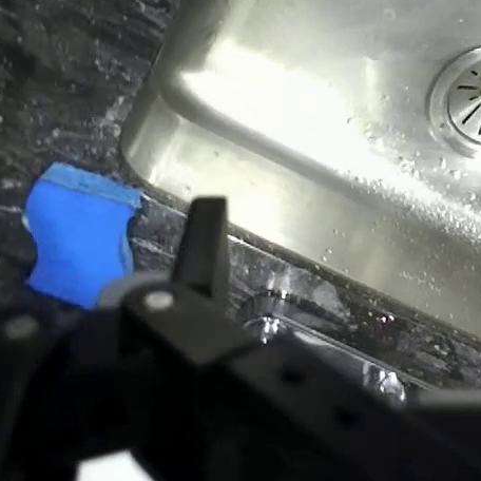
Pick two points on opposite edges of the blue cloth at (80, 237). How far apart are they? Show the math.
Physical size ≈ 8.0 cm
Opposite edges: (25, 218), (130, 255)
Size in the image = √((130 - 25)² + (255 - 218)²) = 111 px
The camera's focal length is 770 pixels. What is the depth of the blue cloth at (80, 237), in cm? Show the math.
Depth = focal length × physical size / size in the image = 770 × 8.0 / 111 = 55.5 cm
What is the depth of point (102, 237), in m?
0.55
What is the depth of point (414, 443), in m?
0.08
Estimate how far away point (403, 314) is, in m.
0.59
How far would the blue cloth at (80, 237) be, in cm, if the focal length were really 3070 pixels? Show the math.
Depth = focal length × physical size / size in the image = 3070 × 8.0 / 111 = 221.3 cm
